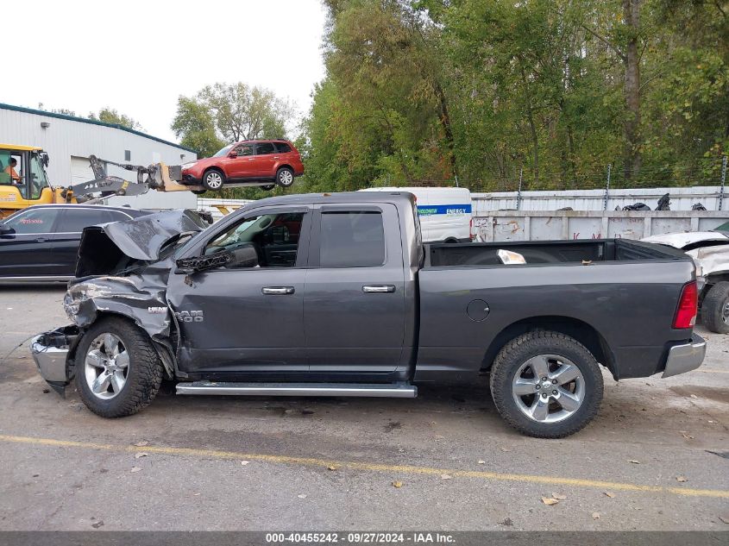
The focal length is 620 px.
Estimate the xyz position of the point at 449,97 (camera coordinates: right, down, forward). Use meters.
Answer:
(4.39, -9.00, 31.69)

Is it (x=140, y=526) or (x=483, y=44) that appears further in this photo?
(x=483, y=44)

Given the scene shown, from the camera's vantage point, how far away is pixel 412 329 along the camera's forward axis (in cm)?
489

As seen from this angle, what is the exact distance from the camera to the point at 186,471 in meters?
4.29

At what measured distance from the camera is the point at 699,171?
23031mm

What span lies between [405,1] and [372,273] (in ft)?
94.5

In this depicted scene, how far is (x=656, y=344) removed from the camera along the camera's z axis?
4.68 metres

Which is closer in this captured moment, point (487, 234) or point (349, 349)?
point (349, 349)

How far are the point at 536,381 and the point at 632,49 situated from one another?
24.1m

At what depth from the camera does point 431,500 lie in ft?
12.7

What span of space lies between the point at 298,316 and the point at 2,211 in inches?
536

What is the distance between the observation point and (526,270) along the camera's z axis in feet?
15.6

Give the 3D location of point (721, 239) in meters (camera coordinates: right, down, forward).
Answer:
(5.24, -0.49, 9.05)

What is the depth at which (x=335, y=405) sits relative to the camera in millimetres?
5637

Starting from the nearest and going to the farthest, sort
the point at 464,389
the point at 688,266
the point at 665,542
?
the point at 665,542 → the point at 688,266 → the point at 464,389

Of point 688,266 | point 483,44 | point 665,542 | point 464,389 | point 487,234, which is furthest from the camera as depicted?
point 483,44

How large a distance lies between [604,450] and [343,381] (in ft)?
6.78

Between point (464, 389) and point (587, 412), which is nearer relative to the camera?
point (587, 412)

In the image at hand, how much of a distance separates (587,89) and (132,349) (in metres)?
26.7

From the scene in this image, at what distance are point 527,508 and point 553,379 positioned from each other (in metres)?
1.24

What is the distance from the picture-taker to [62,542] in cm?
341

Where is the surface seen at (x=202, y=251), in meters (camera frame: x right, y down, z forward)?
(-1.38, -0.18, 5.23)

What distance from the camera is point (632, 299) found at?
4.63m
